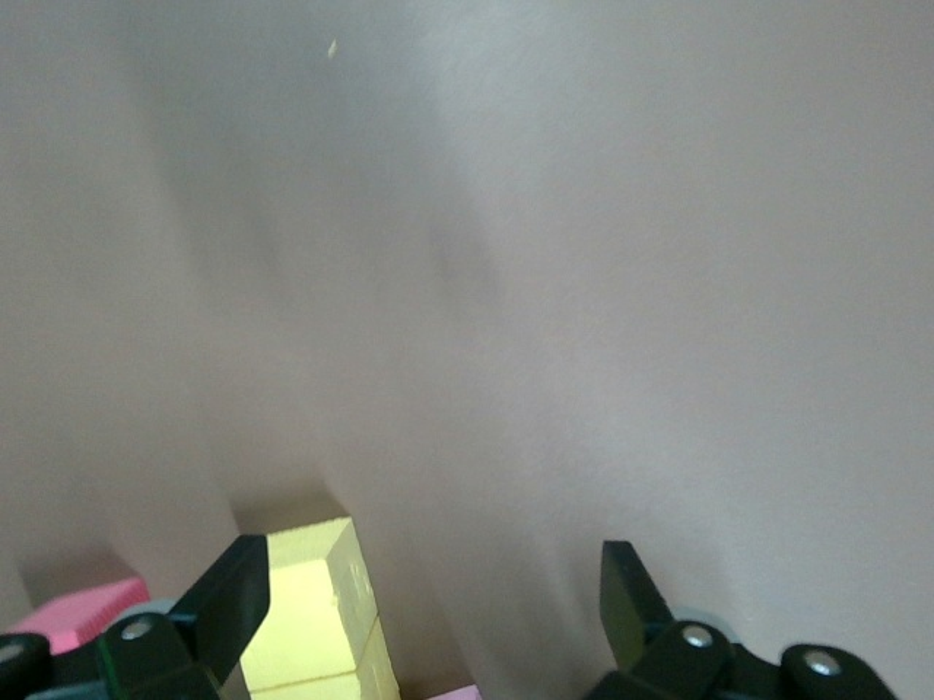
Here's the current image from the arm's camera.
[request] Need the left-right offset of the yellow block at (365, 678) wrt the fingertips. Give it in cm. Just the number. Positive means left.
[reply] +4.7
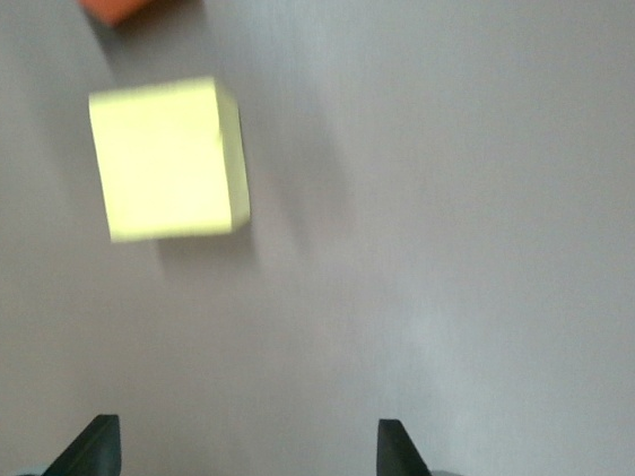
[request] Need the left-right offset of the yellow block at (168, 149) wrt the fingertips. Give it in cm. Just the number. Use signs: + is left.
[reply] +3.8
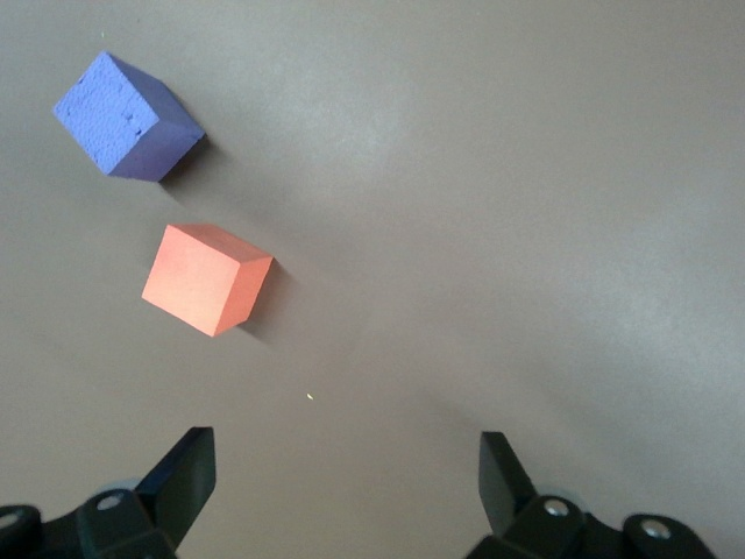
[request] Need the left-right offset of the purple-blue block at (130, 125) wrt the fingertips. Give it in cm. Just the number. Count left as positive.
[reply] +15.8
